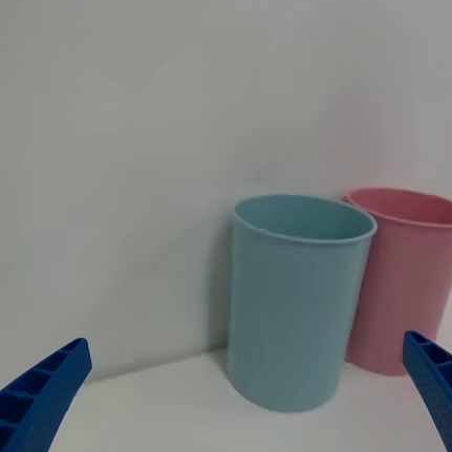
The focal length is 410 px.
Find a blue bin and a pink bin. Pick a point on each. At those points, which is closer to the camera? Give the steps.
Blue bin: pixel (296, 281), depth: about 42.2 cm
Pink bin: pixel (414, 255), depth: about 48.7 cm
Compare the depths: 42.2 < 48.7
Answer: blue bin
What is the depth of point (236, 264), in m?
0.46
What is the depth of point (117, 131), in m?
0.42
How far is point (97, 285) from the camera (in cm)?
47.2
